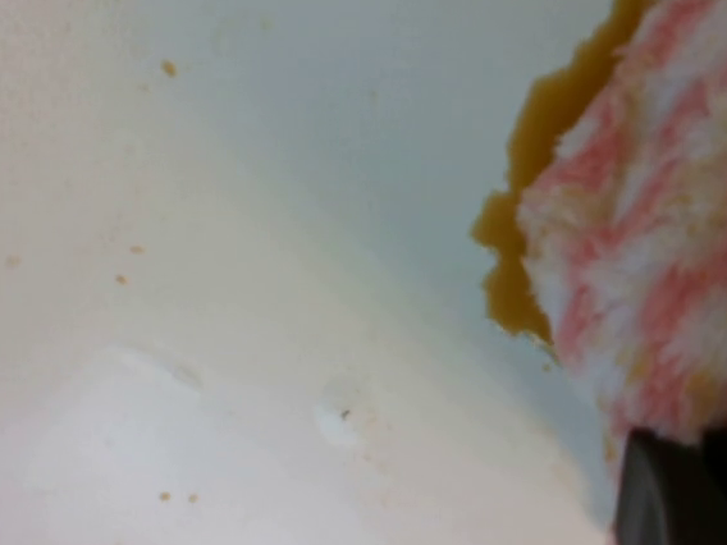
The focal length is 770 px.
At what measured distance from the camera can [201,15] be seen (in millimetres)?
161

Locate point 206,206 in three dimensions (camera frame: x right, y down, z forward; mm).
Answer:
(-33, -14, 164)

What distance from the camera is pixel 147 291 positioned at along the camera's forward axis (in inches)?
6.82

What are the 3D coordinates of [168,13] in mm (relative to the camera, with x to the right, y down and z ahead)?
(-41, -55, 165)

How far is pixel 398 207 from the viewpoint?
147 mm

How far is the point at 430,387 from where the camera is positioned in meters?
0.15

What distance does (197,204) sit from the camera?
0.17 metres

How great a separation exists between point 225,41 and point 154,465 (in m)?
0.10

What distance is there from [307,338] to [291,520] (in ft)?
0.13

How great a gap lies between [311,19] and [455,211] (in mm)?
47

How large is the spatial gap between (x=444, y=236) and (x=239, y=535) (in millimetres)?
81

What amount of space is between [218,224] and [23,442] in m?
0.08

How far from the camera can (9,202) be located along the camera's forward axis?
18.9 centimetres

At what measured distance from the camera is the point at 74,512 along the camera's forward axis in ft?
0.62

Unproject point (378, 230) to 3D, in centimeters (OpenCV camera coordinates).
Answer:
(0.3, -0.8, 14.9)

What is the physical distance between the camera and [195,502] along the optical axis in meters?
0.17

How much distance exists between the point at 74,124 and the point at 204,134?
3.6 centimetres

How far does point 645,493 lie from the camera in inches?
4.00
